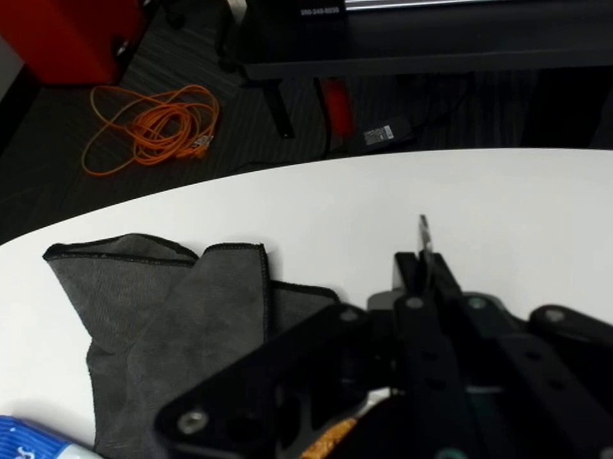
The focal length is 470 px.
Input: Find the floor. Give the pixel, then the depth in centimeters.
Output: [62, 143], 164.1 cm
